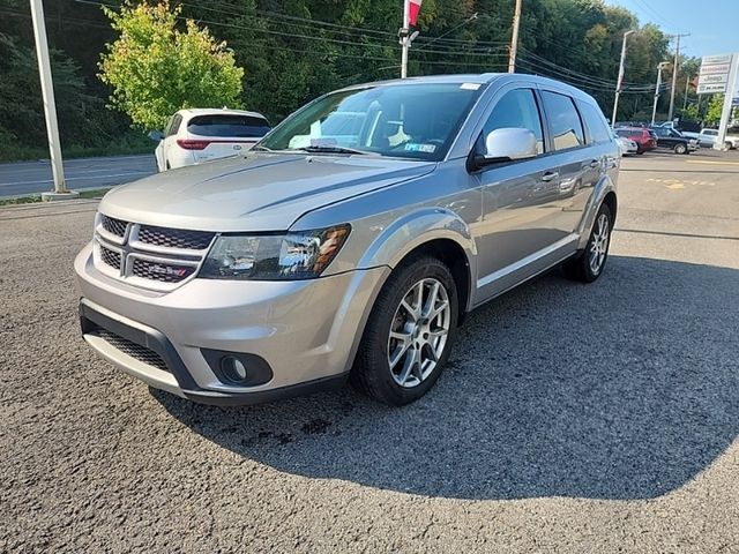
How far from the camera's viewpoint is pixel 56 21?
107 feet

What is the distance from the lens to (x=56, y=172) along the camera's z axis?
1109 cm

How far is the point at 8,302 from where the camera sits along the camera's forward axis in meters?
4.56

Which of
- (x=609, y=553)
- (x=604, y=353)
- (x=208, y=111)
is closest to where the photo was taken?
(x=609, y=553)

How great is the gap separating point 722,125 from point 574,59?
34.6 meters

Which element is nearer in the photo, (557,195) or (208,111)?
(557,195)

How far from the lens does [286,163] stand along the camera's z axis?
333cm

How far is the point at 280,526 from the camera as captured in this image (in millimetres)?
2164

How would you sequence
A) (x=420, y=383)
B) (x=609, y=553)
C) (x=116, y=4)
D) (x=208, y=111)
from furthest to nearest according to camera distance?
(x=116, y=4)
(x=208, y=111)
(x=420, y=383)
(x=609, y=553)

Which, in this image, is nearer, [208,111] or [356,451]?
[356,451]

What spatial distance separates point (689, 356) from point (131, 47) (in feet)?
52.1

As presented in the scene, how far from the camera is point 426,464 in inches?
100

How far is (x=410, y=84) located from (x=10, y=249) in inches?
203

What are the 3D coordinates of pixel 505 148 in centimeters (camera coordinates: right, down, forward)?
(78, -74, 324)

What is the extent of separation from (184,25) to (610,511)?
36.2 metres

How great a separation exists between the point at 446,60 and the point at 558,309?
178ft

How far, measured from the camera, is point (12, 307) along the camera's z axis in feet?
14.6

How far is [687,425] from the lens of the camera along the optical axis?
9.50 feet

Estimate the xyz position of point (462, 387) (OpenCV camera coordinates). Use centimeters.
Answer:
(54, 64, 327)

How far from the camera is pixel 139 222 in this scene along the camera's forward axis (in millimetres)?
2570

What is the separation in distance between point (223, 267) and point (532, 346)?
2365 millimetres

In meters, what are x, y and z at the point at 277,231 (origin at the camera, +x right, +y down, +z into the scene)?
(-0.39, -0.19, 2.37)
